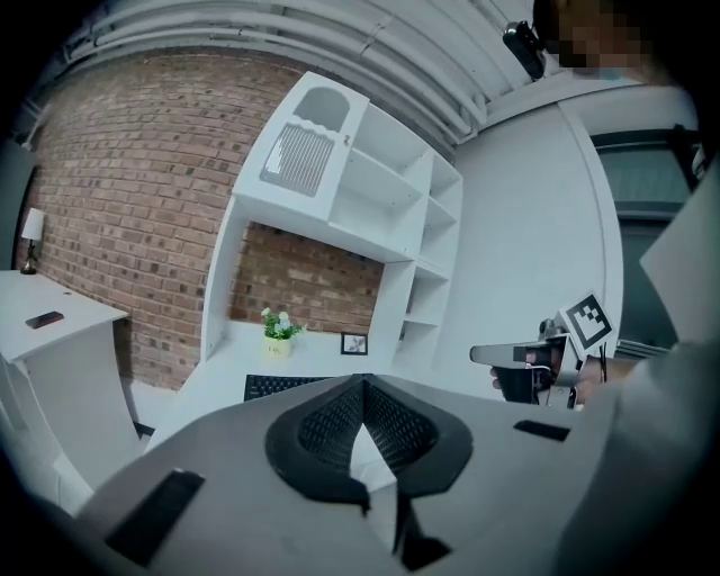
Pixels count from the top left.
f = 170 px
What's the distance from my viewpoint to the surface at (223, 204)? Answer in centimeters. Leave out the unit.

60.1

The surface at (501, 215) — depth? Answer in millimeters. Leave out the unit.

918

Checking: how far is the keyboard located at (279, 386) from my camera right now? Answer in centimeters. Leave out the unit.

37.9

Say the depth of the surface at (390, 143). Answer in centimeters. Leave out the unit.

74.3

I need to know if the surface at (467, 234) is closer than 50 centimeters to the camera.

no

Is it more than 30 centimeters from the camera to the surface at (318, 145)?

yes

